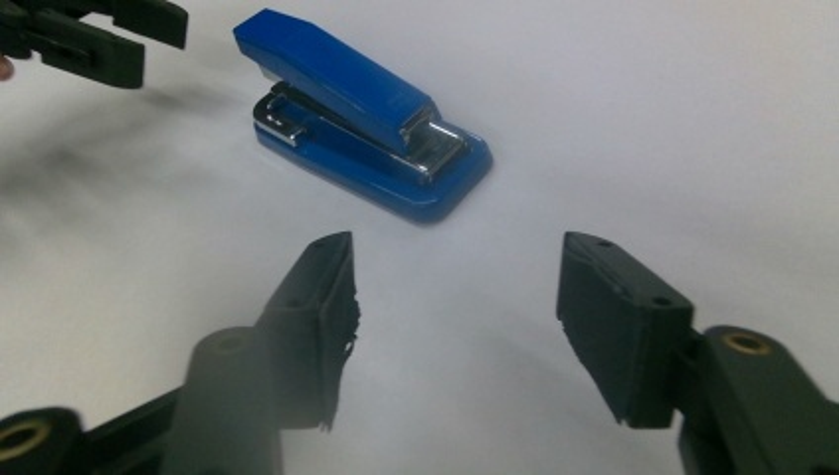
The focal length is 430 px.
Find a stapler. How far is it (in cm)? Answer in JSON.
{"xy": [345, 119], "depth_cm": 19.5}
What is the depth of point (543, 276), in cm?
15.5
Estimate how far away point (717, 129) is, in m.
0.18
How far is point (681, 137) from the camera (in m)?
0.18
